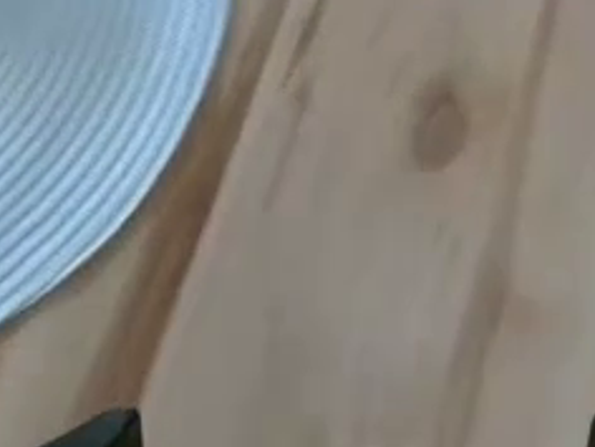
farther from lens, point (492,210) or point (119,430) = point (492,210)
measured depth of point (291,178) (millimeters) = 277
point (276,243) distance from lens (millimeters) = 267
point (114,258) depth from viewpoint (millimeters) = 263
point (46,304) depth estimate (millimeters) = 257
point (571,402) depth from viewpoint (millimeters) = 247
